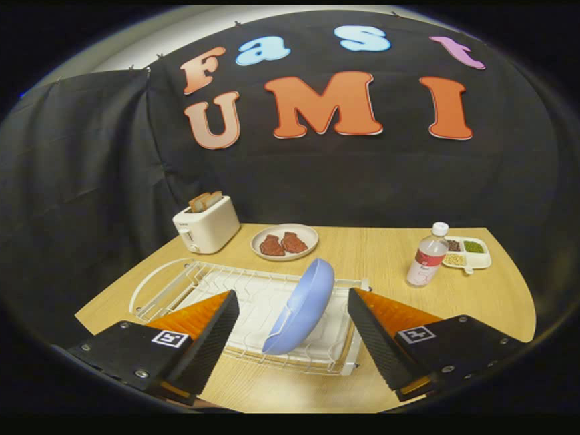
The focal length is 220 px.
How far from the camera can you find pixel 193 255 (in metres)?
0.625

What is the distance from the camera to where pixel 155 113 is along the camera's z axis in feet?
2.569

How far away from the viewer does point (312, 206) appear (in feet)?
2.411

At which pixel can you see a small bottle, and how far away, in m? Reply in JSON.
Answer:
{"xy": [428, 256], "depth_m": 0.340}

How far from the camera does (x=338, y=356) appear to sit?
284 mm

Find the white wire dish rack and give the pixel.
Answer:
(199, 283)

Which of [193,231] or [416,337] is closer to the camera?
[416,337]

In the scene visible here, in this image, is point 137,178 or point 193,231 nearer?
point 193,231

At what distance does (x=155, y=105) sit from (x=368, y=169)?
0.982m

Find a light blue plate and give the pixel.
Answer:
(304, 305)

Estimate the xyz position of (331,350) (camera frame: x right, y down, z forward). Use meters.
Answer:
(0.071, 0.256, 0.298)

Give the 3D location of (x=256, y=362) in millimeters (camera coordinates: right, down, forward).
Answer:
(-55, 281, 288)

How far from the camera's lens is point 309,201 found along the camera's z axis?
0.728m

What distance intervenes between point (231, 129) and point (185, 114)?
0.252 meters

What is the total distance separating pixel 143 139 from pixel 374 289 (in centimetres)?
113.8

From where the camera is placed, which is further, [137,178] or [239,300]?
[137,178]

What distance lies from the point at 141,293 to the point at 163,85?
964mm

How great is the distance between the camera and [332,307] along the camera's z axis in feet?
1.270

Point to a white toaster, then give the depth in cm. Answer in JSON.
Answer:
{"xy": [205, 226], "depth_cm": 58.0}

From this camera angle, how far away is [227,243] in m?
0.673

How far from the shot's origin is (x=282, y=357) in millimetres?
294
